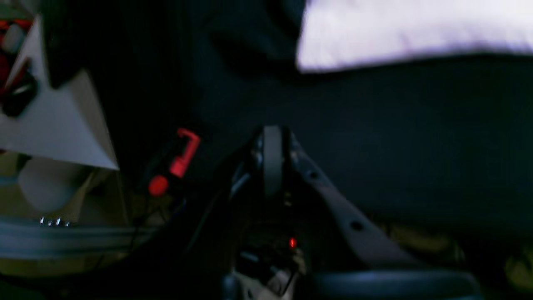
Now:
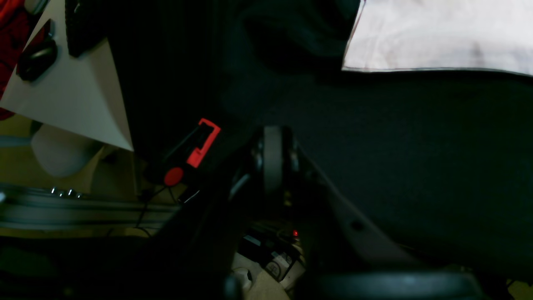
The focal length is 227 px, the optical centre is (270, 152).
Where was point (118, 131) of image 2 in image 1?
[102, 152]
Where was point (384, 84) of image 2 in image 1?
[336, 78]
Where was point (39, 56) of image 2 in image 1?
[20, 92]
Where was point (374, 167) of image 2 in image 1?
[335, 150]
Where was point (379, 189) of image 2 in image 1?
[341, 169]
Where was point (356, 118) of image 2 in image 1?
[315, 110]
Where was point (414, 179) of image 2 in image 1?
[370, 156]
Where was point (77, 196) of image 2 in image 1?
[66, 224]
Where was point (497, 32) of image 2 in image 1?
[422, 23]
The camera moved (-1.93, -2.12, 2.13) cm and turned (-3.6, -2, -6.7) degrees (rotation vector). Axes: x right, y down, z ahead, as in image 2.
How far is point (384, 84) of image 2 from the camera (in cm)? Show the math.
Match in image 1: (336, 78)
Lens distortion: small
Corrected for the turn = (336, 78) rotated by (3.6, 2, 6.7) degrees = (356, 70)
Disparity in x = 356 - 384 = -28 px
Pixels from centre = 356 - 270 = 86 px
Depth = (focal length * move right - pixels from centre * move ahead) / disparity = (227 * (-1.93) - 86 * 2.13) / (-28) = (-438.11 - 183.18) / (-28) = -621.29 / (-28) = 22.2 cm
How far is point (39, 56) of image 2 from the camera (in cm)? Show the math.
Match in image 1: (20, 92)
Lens distortion: too large to triangulate
Depth by eye ≈ 45.2 cm
